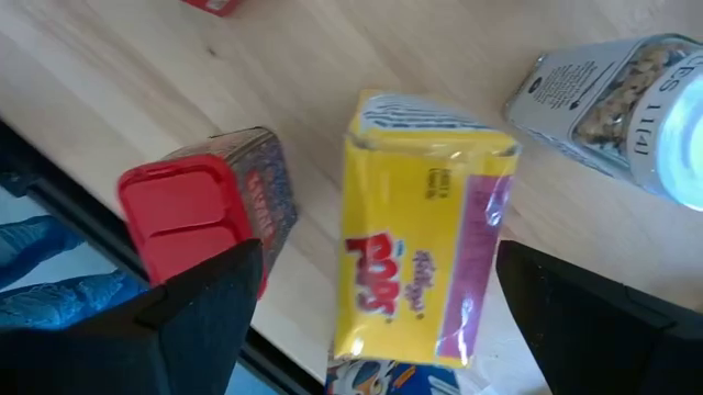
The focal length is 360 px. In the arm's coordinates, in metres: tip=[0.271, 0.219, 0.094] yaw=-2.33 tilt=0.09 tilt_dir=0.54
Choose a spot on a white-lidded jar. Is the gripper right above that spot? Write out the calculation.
White-lidded jar: at (606, 102)
Going straight down, the gripper lands at: (384, 255)
Offset right in the picture ≈ 0.071 m
Offset up in the picture ≈ 0.044 m
Picture right, in the arm's axes = (cos(yaw), sin(yaw)) = (cos(-2.33), sin(-2.33)) = (-0.688, -0.725)
Picture up, in the arm's axes = (-sin(yaw), cos(yaw)) = (0.725, -0.688)
Move = offset right * picture right + offset up * picture up = 0.071 * (-0.688, -0.725) + 0.044 * (0.725, -0.688) = (-0.017, -0.082) m
Goal = tip + move = (0.271, 0.219) + (-0.017, -0.082) = (0.254, 0.137) m
Distance to move = sqrt((-0.017)^2 + (-0.082)^2) = 0.084 m
Lined up (within 0.02 m)? 0.084 >= 0.02, so no
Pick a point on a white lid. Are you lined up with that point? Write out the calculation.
White lid: at (665, 130)
Going straight down, the gripper lands at: (384, 255)
Offset right in the picture ≈ 0.072 m
Offset up in the picture ≈ 0.039 m
Picture right, in the arm's axes = (cos(yaw), sin(yaw)) = (cos(-2.33), sin(-2.33)) = (-0.688, -0.725)
Picture up, in the arm's axes = (-sin(yaw), cos(yaw)) = (0.725, -0.688)
Move = offset right * picture right + offset up * picture up = 0.072 * (-0.688, -0.725) + 0.039 * (0.725, -0.688) = (-0.021, -0.079) m
Goal = tip + move = (0.271, 0.219) + (-0.021, -0.079) = (0.250, 0.140) m
Distance to move = sqrt((-0.021)^2 + (-0.079)^2) = 0.082 m
Lined up (within 0.02 m)? 0.082 >= 0.02, so no
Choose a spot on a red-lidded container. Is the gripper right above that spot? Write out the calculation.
Red-lidded container: at (205, 199)
Going straight down, the gripper lands at: (384, 255)
Offset right in the picture ≈ -0.068 m
Offset up in the picture ≈ 0.007 m
Picture right, in the arm's axes = (cos(yaw), sin(yaw)) = (cos(-2.33), sin(-2.33)) = (-0.688, -0.725)
Picture up, in the arm's axes = (-sin(yaw), cos(yaw)) = (0.725, -0.688)
Move = offset right * picture right + offset up * picture up = -0.068 * (-0.688, -0.725) + 0.007 * (0.725, -0.688) = (0.052, 0.044) m
Goal = tip + move = (0.271, 0.219) + (0.052, 0.044) = (0.323, 0.263) m
Distance to move = sqrt(0.052^2 + 0.044^2) = 0.068 m
Lined up (within 0.02 m)? 0.068 >= 0.02, so no
